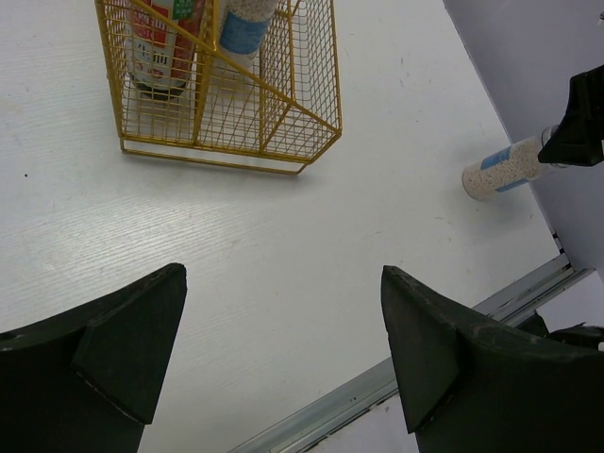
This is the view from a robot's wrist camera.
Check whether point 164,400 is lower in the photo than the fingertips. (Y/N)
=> Y.
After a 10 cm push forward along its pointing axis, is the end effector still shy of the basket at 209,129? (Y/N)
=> Y.
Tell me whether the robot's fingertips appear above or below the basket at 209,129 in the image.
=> In the image, the robot's fingertips are below the basket at 209,129.
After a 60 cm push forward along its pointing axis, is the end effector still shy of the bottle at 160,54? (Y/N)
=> N.
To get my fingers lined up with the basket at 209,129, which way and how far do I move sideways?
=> Maybe 10.2 cm left.
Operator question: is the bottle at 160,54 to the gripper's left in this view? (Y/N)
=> Y.
